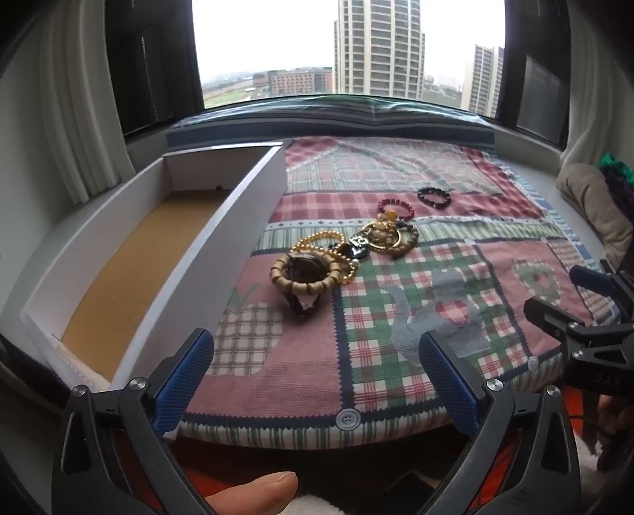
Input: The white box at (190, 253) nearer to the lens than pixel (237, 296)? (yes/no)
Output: yes
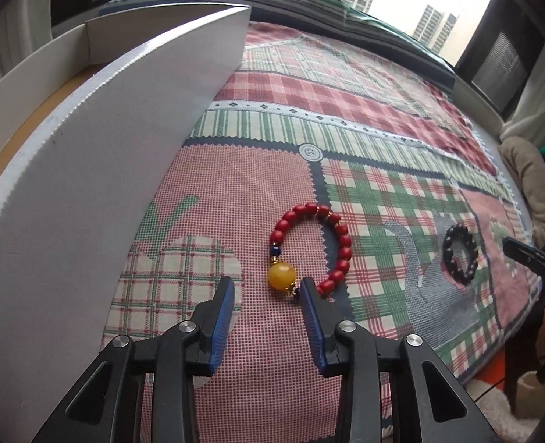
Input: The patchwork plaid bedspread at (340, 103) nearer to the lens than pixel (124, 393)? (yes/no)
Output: no
